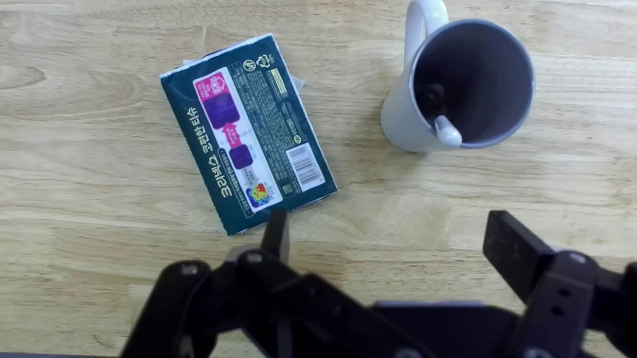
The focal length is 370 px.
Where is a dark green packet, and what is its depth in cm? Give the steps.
Pixel: (231, 91)
Edge pixels: (194, 156), (304, 109)
Span in the image = √((304 − 194)² + (156 − 109)²) = 120 px
True span ≈ 10.9 cm
Distance from the camera = focal length × true span ÷ span in the image = 370 × 10.9 ÷ 120 = 33.6 cm
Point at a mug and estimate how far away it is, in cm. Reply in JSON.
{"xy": [456, 105], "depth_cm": 33.8}
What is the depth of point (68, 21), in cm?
35.2
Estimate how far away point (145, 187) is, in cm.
35.6
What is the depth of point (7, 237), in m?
0.35
